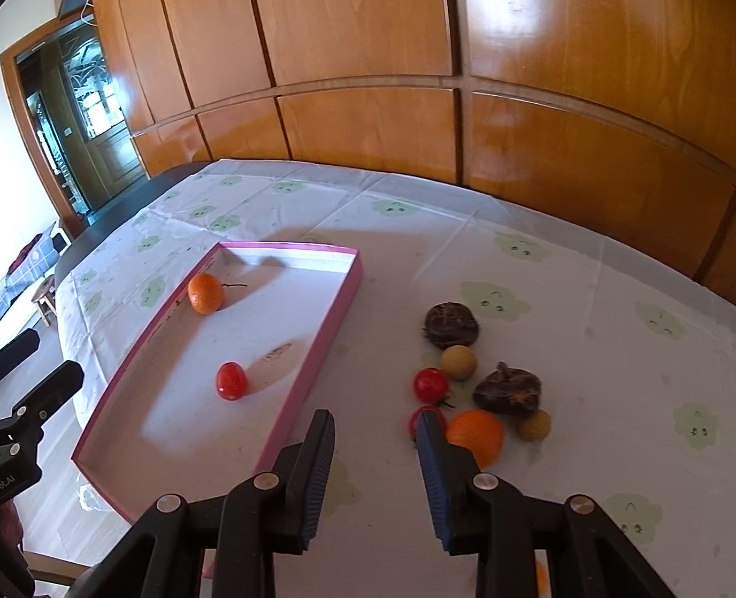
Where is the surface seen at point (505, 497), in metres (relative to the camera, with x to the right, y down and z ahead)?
(0.033, 0.047, 0.064)

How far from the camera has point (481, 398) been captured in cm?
20.5

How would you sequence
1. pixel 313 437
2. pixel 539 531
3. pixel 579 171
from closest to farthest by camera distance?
pixel 539 531 → pixel 313 437 → pixel 579 171

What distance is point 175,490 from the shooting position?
7.45 inches

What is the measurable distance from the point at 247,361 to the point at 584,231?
415mm

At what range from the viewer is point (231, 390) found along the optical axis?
231mm

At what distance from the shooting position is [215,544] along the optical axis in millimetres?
57

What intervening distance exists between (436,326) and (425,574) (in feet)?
0.597

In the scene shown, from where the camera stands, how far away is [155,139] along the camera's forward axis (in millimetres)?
990

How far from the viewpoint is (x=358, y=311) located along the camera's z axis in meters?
0.302

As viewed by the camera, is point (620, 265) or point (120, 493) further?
point (620, 265)

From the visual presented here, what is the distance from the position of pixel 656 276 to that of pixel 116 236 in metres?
0.981

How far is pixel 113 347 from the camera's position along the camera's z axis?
1.037 feet

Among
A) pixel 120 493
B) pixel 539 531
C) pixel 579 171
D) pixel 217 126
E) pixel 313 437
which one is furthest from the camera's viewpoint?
pixel 217 126

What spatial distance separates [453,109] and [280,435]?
0.440 m

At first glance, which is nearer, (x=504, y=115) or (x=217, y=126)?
(x=504, y=115)

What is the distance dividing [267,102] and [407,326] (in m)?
0.580

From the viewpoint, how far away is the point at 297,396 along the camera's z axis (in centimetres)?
22.4

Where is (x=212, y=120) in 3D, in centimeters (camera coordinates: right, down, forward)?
(-41.3, -48.9, 71.8)

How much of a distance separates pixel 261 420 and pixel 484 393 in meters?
0.164

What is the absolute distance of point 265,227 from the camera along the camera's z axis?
432 millimetres

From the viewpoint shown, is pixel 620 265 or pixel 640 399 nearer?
pixel 640 399

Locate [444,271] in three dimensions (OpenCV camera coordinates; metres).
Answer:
(0.077, -0.028, 0.325)
